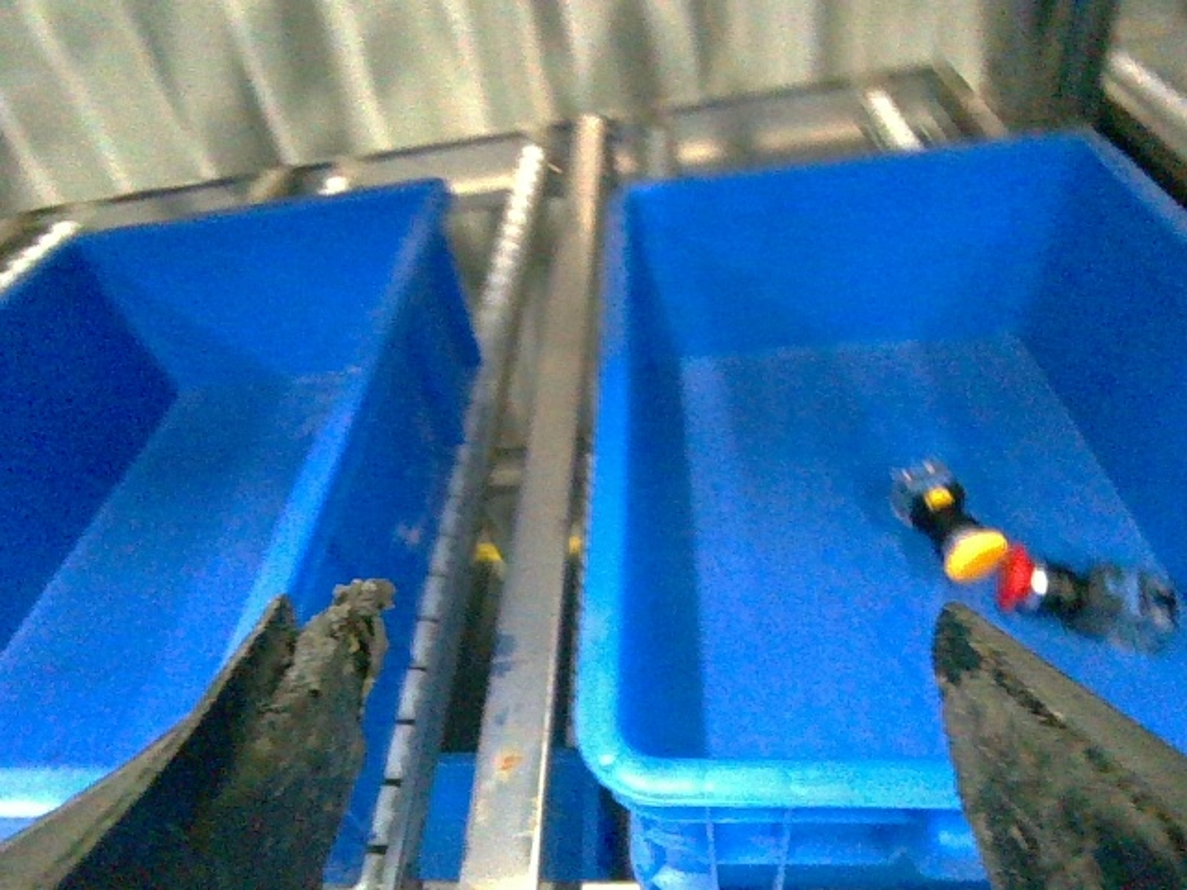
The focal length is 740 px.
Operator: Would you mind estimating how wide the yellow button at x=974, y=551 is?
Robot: Roughly 3.9cm
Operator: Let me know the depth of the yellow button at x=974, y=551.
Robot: Roughly 43.7cm
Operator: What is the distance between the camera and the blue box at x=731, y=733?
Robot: Roughly 40.9cm
